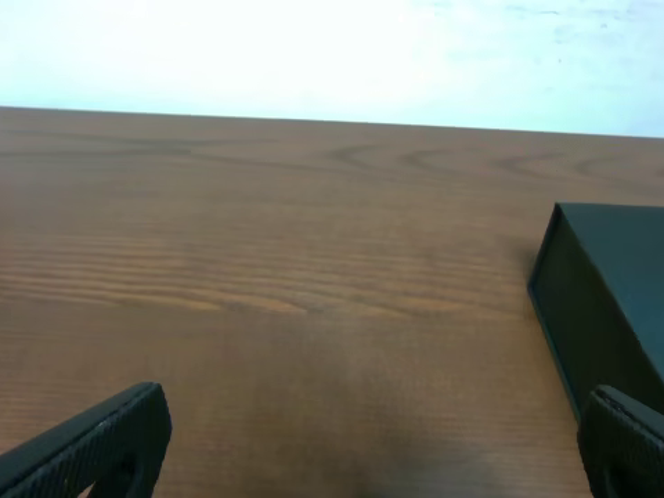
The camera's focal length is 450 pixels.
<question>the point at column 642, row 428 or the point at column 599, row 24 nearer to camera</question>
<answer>The point at column 642, row 428.</answer>
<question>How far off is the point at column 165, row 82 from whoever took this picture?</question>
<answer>615 millimetres.</answer>
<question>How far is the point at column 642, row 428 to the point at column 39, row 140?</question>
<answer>642 millimetres.</answer>
